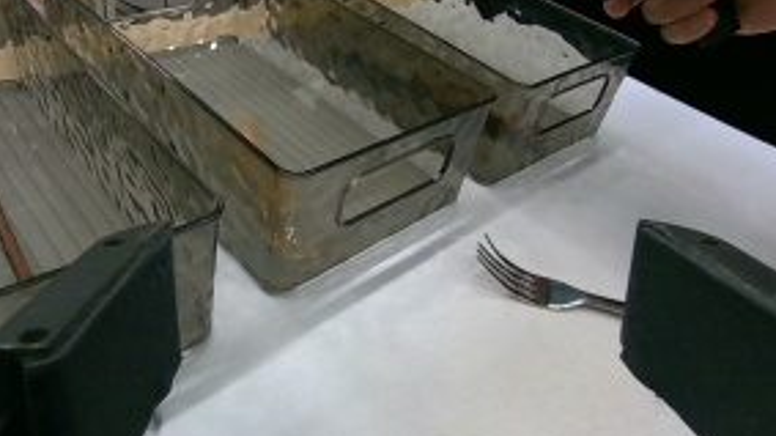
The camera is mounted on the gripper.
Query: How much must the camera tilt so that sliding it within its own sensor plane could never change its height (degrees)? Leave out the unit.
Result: 51
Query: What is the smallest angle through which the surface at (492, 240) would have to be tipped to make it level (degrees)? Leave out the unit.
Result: 0
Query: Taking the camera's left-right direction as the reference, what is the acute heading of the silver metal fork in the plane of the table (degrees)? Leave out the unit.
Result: 29
